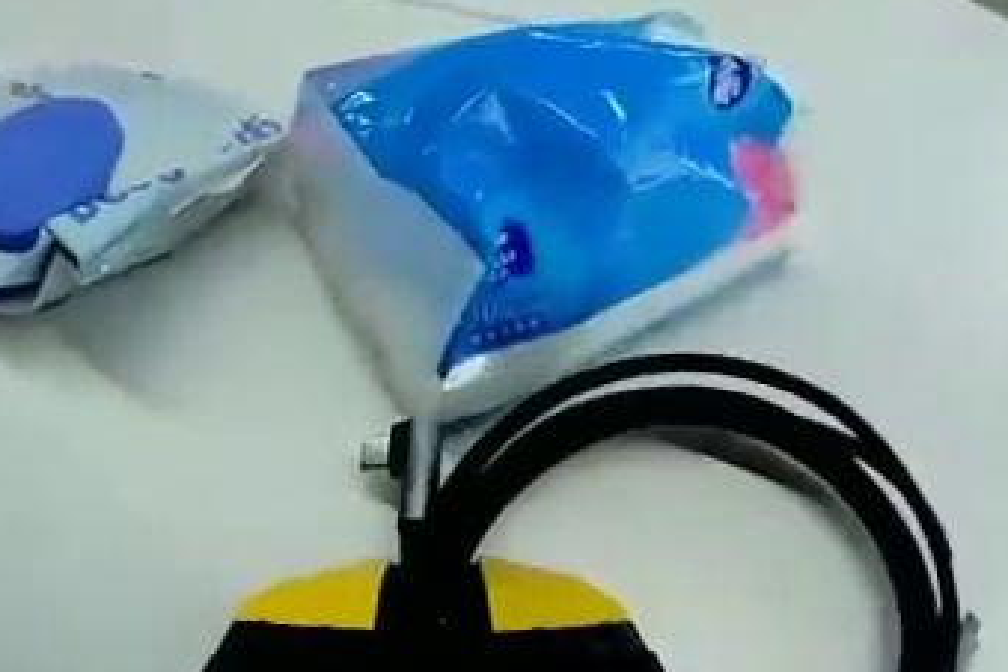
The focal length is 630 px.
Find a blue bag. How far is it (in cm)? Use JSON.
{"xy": [557, 215], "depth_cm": 13.1}
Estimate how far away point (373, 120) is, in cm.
14.4
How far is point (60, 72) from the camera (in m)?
0.248
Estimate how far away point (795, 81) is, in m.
0.282
